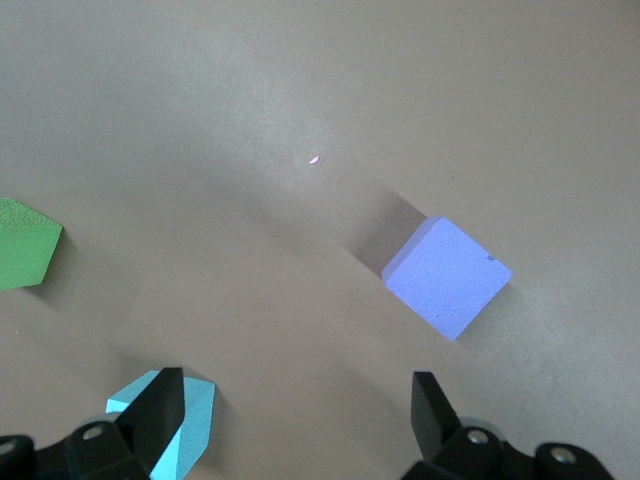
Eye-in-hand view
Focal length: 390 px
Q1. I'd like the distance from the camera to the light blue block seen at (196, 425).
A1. 31.2 centimeters

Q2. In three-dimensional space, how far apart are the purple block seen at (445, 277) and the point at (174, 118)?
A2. 26.1 centimeters

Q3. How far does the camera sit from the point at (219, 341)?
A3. 33.9 centimeters

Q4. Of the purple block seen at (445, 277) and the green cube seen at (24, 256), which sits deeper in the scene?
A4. The green cube

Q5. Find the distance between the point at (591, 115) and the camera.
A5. 29.1 centimeters

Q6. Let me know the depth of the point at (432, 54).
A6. 30.4 centimeters

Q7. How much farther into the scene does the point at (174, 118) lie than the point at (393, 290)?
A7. 7.9 centimeters

